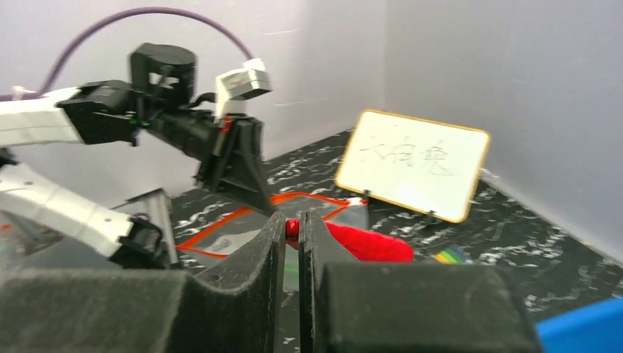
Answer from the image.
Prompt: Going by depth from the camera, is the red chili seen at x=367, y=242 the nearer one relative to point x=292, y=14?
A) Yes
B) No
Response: A

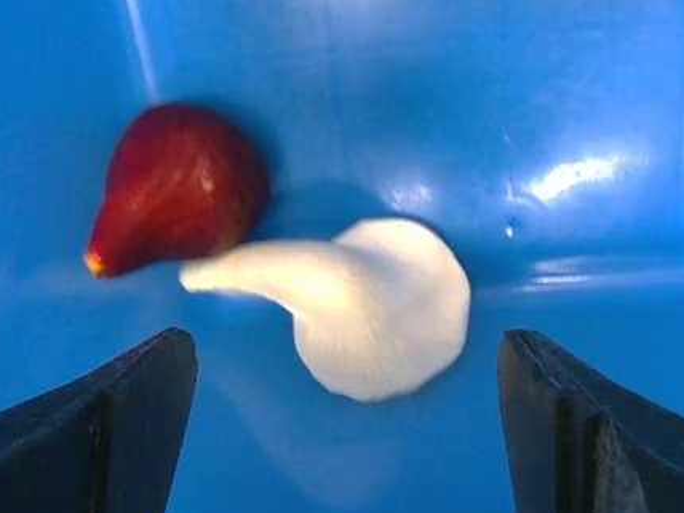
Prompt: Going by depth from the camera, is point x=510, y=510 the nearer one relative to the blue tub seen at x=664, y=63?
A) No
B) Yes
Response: B

